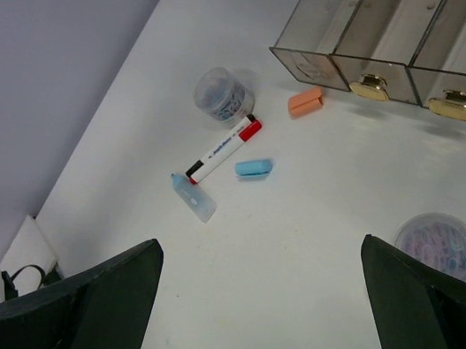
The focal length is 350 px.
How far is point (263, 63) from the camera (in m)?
0.471
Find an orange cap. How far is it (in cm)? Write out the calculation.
Pixel: (305, 102)
Opposite edges: (288, 109), (321, 96)
Apparent size = √((321 - 288)² + (109 - 96)²) = 35 px
True size ≈ 4.0 cm
Distance from the camera = focal length × true size / apparent size = 350 × 4.0 / 35 = 40.0 cm
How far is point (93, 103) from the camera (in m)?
0.700
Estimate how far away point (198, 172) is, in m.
0.460
